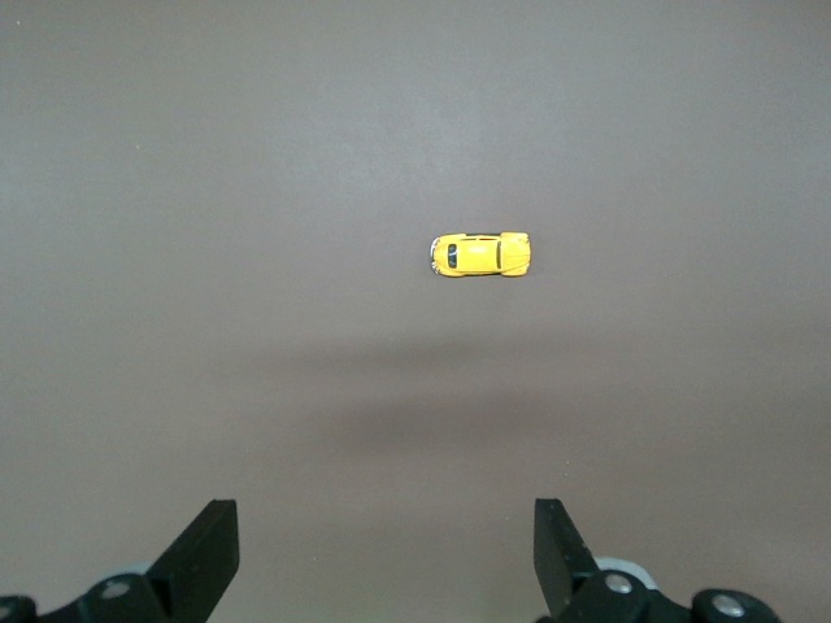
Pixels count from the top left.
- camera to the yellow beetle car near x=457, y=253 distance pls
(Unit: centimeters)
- 54.1cm.
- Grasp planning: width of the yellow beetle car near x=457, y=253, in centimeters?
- It's about 4.3cm across.
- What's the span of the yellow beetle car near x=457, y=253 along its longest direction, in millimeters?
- I'd put the yellow beetle car near x=457, y=253 at 109mm.
